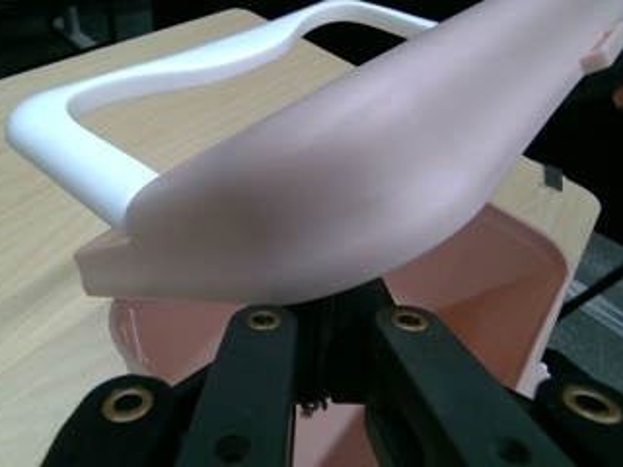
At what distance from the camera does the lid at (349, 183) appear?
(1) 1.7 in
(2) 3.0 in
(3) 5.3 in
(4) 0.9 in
(2)

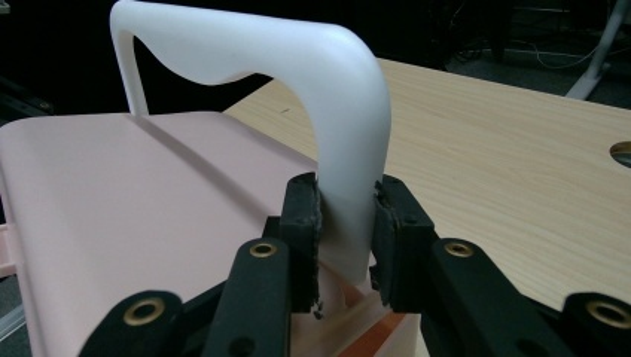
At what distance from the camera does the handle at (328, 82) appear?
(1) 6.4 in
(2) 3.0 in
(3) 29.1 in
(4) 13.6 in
(2)

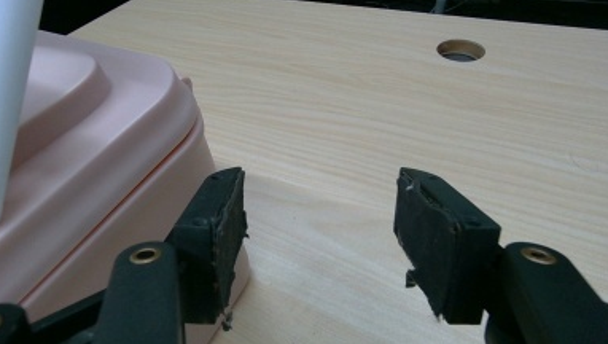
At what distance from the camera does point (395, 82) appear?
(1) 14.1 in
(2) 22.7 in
(1)

